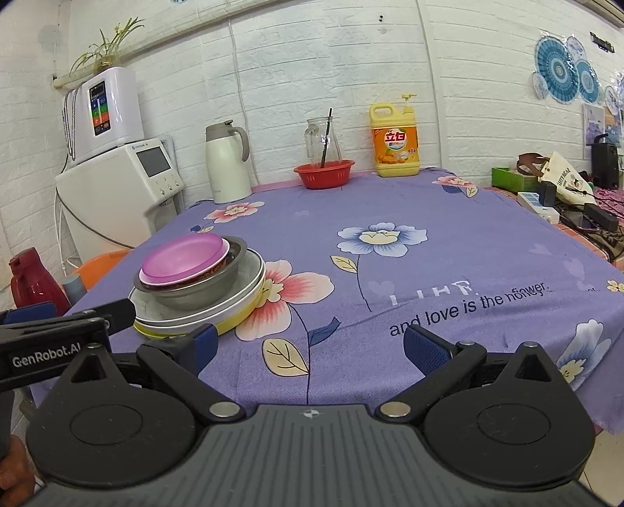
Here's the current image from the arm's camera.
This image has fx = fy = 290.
The camera sees the surface at column 557, row 186 at a depth of 24 in.
Between the surface at column 325, row 142 and the surface at column 277, row 283, the one that lies farther from the camera is the surface at column 325, row 142.
In this image, the depth of the surface at column 485, row 119 is roughly 34 in.
The surface at column 260, row 342 has a depth from the camera of 10 in.
Comparing the surface at column 211, row 162 and the surface at column 90, row 367, the smaller distance from the camera belongs to the surface at column 90, row 367.
The vector from the surface at column 325, row 142 to the surface at column 90, row 367 has a length of 33 in.
The segment joining the surface at column 211, row 162 and the surface at column 260, row 342 has a length of 29 in.
